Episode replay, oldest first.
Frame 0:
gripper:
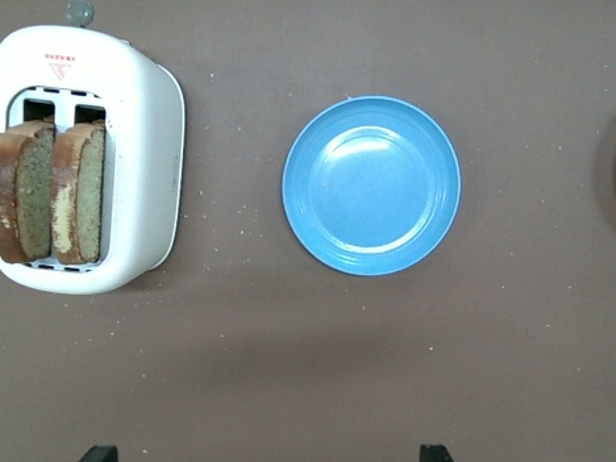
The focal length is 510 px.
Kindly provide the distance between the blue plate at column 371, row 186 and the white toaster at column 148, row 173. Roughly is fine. 257 millimeters
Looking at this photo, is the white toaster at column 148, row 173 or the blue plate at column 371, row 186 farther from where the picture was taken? the blue plate
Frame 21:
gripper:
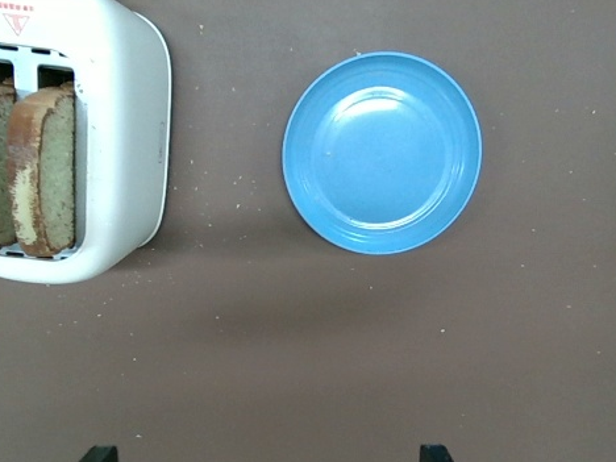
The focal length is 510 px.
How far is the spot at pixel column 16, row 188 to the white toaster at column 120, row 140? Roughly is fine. 93 millimeters
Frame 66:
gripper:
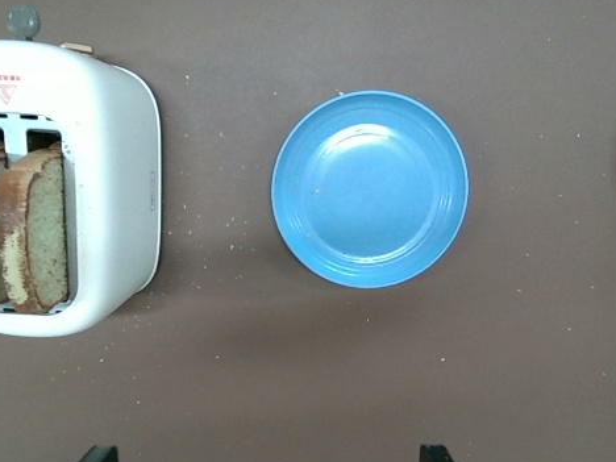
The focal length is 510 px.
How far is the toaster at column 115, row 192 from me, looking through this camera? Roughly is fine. 393 millimeters
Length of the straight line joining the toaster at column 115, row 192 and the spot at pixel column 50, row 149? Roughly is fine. 55 millimeters
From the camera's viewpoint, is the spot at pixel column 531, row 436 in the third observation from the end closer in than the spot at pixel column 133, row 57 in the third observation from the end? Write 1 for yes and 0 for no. 0
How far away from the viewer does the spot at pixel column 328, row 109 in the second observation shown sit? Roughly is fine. 515 millimeters
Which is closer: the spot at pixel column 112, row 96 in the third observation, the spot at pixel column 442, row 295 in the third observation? the spot at pixel column 112, row 96 in the third observation
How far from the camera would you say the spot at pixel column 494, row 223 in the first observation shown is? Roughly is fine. 607 millimeters
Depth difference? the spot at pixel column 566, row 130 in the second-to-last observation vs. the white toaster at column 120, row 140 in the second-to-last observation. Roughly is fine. 163 millimeters
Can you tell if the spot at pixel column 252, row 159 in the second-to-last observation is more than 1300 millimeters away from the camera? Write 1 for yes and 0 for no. 0
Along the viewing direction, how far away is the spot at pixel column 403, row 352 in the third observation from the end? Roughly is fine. 621 millimeters
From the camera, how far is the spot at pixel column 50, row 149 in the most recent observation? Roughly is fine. 381 millimeters
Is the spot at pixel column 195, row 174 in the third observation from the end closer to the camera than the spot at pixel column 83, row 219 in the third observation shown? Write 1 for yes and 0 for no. 0
